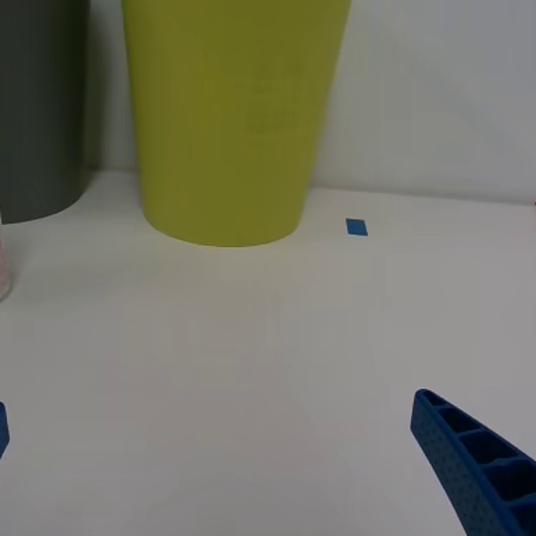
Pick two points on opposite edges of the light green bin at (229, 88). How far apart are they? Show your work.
Physical span ≈ 16.2 cm
Opposite edges: (132, 97), (324, 104)
Apparent span = sqrt((324 - 132)^2 + (104 - 97)^2) = 192 px
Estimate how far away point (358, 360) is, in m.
0.355
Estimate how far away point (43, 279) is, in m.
0.424
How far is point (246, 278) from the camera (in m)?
0.441
